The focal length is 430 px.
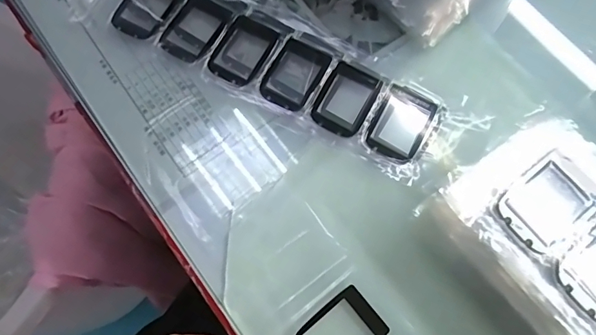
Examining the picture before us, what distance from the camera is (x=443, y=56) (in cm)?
32.3

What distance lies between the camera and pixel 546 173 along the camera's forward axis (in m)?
0.225

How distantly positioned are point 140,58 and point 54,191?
26.8 centimetres

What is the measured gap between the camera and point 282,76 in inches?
12.15

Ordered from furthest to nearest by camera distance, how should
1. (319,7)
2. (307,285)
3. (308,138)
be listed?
(319,7) > (308,138) > (307,285)

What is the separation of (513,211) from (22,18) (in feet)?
1.210

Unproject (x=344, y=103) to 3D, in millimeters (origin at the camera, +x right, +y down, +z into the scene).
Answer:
(33, -45, 303)

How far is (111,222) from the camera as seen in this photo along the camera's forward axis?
19.19 inches

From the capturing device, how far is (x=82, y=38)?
31.9cm

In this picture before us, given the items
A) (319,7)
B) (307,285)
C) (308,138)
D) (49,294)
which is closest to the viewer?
(307,285)

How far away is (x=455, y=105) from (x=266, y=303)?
185mm

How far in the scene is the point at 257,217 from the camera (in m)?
0.284

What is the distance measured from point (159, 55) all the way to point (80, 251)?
267mm

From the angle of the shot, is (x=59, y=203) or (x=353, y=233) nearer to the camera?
(x=353, y=233)

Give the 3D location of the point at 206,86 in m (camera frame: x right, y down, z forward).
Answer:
(-0.065, -0.058, 0.308)

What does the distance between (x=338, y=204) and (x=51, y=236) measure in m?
0.350

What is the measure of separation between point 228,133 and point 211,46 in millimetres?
68

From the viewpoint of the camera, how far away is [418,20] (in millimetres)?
315

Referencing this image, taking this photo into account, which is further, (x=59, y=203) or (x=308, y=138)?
(x=59, y=203)

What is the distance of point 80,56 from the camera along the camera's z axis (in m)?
0.316

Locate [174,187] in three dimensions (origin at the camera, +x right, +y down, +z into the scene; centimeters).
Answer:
(-8.3, 1.3, 28.9)

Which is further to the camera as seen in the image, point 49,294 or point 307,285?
point 49,294

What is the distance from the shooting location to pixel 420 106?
0.302m
